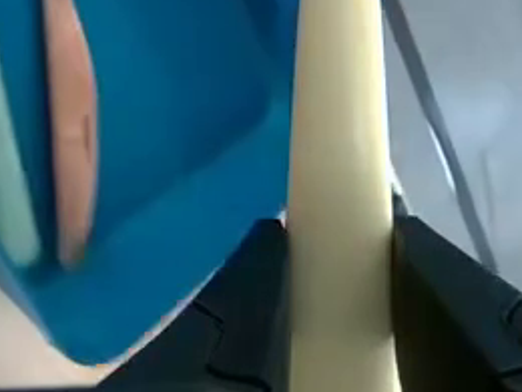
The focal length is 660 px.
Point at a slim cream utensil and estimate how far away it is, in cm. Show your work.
Location: (340, 47)
Edge pixels: (290, 147), (388, 145)
Span in pixels = √((388 - 290)² + (147 - 145)²) = 98 px
True span ≈ 1.6 cm
Depth = focal length × true span / span in pixels = 660 × 1.6 / 98 = 10.8 cm
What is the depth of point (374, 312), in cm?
9.4
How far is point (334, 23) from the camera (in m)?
0.11
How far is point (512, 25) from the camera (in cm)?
218.7
